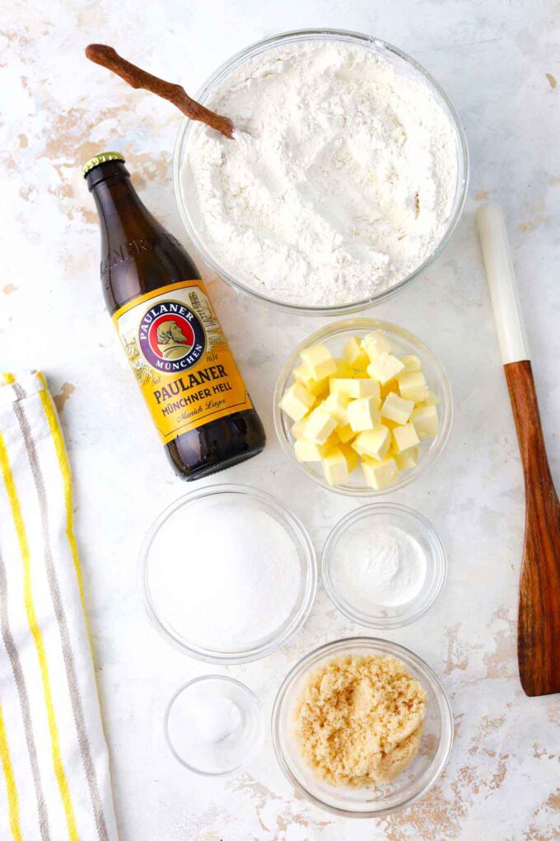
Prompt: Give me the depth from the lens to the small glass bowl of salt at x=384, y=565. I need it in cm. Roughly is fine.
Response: Approximately 69 cm

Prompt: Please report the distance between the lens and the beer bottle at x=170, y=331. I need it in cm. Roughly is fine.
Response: Approximately 64 cm

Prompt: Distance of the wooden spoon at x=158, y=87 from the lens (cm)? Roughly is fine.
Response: Approximately 60 cm

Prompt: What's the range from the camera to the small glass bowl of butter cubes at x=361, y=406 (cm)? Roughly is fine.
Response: Approximately 63 cm

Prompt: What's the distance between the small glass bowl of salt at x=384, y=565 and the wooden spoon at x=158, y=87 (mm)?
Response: Approximately 345 mm

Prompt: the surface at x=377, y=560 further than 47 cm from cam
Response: Yes

